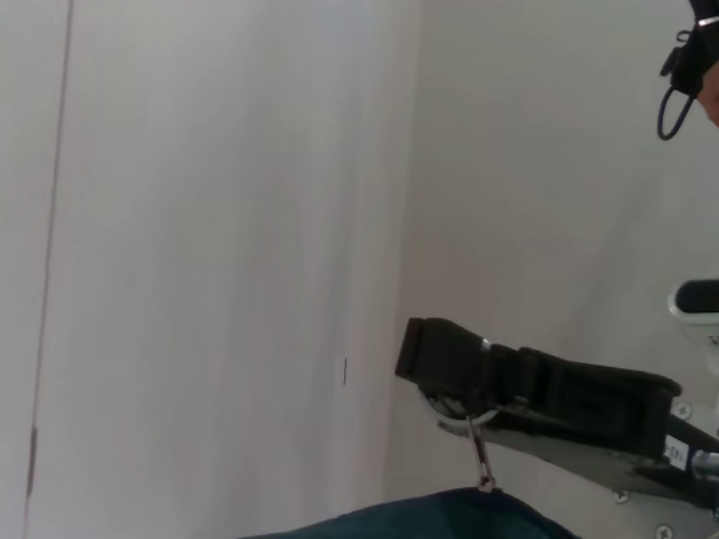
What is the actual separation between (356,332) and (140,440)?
2.220 ft

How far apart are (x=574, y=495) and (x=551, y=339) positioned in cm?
30.3

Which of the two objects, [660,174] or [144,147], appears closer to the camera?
[144,147]

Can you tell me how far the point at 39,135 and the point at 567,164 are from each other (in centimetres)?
126.5

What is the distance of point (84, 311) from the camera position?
1.905 ft

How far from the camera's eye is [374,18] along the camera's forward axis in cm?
128.0

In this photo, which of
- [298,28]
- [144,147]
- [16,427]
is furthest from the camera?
[298,28]

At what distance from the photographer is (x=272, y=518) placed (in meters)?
1.014

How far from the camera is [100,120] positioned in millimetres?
580

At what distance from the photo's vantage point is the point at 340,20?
110.8cm

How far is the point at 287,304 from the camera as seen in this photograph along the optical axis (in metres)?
0.988

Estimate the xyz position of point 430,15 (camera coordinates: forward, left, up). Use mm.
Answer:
(1654, -144, 518)

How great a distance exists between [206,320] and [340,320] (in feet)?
1.552

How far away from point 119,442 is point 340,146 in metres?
0.620

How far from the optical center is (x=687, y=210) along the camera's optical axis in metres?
1.582

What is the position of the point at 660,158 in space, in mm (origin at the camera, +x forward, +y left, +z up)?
(1588, -581, 216)

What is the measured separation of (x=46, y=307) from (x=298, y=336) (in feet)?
1.699

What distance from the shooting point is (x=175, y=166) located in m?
0.690

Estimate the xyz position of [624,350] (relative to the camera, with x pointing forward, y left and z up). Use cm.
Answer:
(160.4, -51.5, -15.7)

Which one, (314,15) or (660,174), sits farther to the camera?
(660,174)

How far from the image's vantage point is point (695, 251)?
1581 millimetres

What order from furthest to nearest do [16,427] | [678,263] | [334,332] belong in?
[678,263] → [334,332] → [16,427]

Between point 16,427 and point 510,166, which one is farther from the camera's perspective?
point 510,166
